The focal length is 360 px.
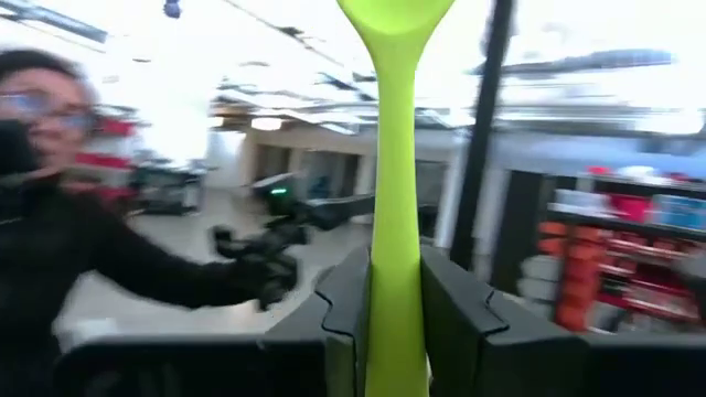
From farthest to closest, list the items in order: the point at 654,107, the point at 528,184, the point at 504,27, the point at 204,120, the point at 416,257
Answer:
the point at 204,120
the point at 654,107
the point at 528,184
the point at 504,27
the point at 416,257

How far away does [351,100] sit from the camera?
478.8cm

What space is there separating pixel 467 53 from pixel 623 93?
1712mm

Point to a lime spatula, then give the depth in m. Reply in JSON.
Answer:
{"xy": [394, 165], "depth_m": 0.096}

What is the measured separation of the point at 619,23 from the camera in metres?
3.368

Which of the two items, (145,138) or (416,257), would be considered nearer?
(416,257)

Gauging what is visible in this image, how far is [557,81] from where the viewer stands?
3.898m

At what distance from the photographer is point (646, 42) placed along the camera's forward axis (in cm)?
341.7

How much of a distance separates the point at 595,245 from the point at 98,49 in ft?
16.933

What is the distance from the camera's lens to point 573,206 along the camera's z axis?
2454 mm

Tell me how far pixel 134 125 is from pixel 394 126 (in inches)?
190.52

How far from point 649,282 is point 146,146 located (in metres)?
4.934

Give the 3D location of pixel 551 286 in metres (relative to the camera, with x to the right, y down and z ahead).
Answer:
(1.292, 0.573, 2.352)

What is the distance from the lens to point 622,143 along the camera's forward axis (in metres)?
3.981

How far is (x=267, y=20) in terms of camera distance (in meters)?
4.145

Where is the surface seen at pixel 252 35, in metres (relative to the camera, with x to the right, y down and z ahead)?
(-1.265, -1.996, 4.330)

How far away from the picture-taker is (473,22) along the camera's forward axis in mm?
3558

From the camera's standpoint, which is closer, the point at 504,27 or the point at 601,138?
the point at 504,27
